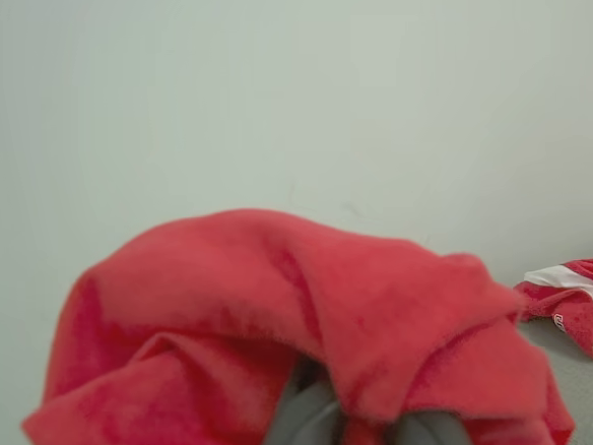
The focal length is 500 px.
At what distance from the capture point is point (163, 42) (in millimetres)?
597

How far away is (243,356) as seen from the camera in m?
0.10

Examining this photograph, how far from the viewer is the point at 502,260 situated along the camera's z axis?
0.98m

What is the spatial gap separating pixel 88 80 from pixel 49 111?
0.05 m

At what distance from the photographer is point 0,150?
55.5cm

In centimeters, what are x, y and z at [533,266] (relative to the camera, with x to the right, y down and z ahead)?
(52.7, 9.6, 104.9)

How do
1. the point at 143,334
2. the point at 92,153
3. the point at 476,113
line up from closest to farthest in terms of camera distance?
1. the point at 143,334
2. the point at 92,153
3. the point at 476,113

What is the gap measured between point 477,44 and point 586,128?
380 mm

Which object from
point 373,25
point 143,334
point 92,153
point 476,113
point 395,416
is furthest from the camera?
point 476,113

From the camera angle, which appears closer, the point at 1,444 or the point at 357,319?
the point at 357,319

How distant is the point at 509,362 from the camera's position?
0.286 feet

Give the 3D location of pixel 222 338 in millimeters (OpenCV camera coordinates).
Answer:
(-15, 24, 101)

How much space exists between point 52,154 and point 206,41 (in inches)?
8.50

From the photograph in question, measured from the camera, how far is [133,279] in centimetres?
10.6

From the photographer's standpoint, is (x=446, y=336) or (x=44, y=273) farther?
(x=44, y=273)

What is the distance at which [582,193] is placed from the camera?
3.504 feet

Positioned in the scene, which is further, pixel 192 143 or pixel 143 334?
pixel 192 143

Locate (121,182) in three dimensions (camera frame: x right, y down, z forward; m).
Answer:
(-0.205, -0.045, 0.619)

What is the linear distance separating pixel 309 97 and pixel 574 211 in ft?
2.42

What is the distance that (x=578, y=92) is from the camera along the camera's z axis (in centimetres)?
94.7

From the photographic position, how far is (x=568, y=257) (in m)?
1.12

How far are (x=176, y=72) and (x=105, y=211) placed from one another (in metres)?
0.18

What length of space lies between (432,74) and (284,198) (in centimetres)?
30.3
